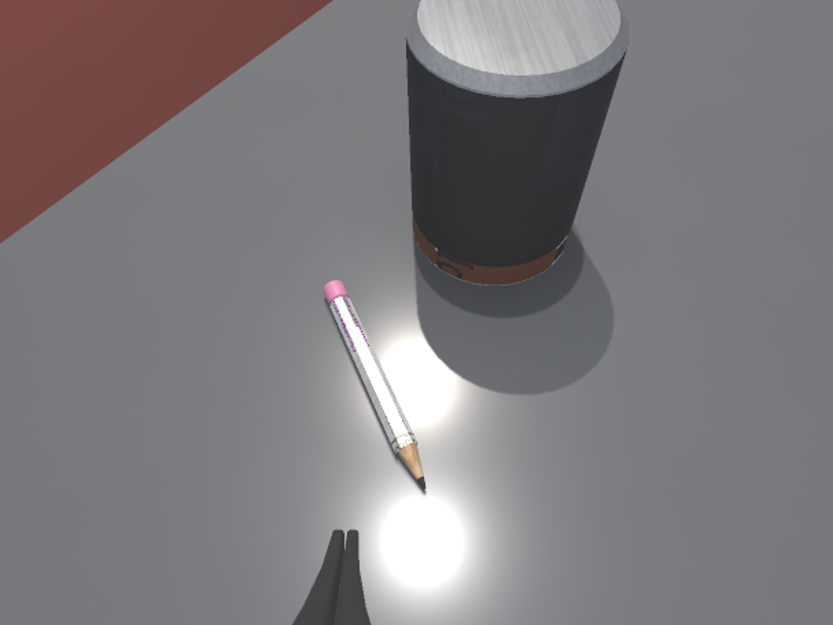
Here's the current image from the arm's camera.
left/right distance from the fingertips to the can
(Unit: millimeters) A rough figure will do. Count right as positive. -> +44
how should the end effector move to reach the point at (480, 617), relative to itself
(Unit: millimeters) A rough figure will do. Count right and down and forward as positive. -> [+38, +66, +61]
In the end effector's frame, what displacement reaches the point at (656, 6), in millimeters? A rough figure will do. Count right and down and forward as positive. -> [+176, -180, +304]
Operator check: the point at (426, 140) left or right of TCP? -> right
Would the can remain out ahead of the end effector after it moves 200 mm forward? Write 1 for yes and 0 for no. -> 0
